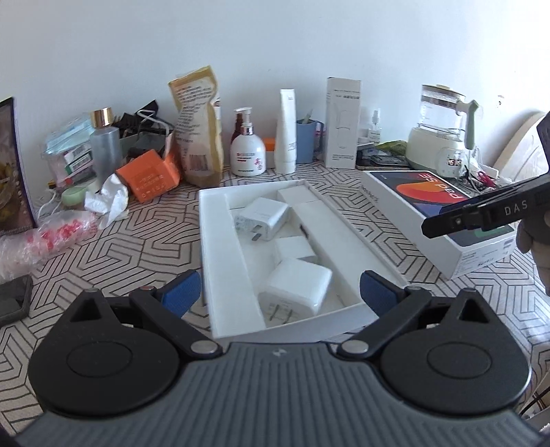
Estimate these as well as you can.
1. Which one is less deep in the scene, the orange box at pixel <148, 175> or the tall white carton at pixel <342, 122>?
the orange box
2. Calculate the distance from the brown pouch at pixel <198, 127> to the tall white carton at pixel <342, 122>.
around 31.8 centimetres
3. How distant is the white tube at pixel <287, 130> from the lotion pump bottle at pixel <248, 151>?
around 9.2 centimetres
4. Depth estimate for pixel <204, 54>, please.
around 51.0 centimetres
5. From the kettle at pixel <443, 130>, how far is the orange box at pixel <148, 175>?
around 67.2 centimetres
6. Do you think the white tray at pixel <220, 261> or the kettle at pixel <443, 130> is closer to the camera?
the white tray
7. Is the white tube at pixel <287, 130> further away from the camera than the brown pouch at pixel <198, 127>? Return a boolean.
true
